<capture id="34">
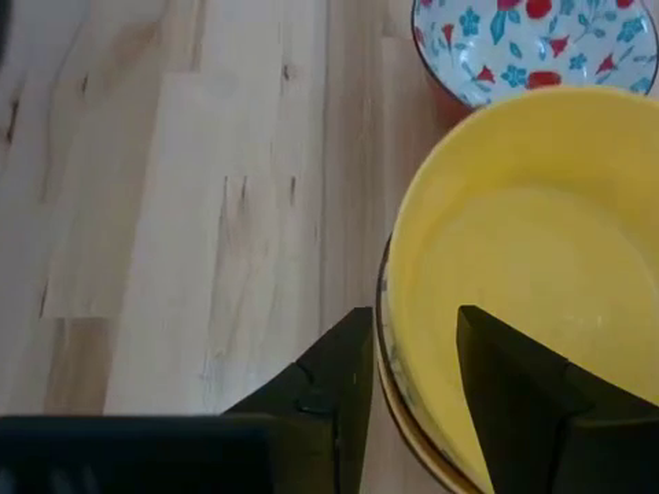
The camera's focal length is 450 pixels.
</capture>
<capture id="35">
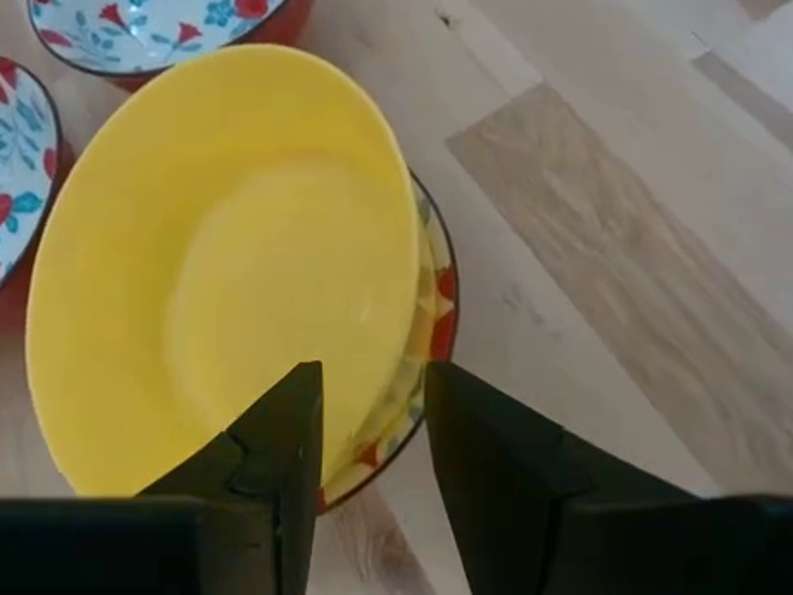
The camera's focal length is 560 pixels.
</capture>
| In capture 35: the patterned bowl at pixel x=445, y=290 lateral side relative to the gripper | right |
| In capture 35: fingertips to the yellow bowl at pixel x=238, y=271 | 3.8cm left, then 0.2cm up, then 6.9cm forward |
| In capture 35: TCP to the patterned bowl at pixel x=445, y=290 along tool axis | 3.1cm |
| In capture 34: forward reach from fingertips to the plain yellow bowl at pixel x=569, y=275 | 4.4cm |
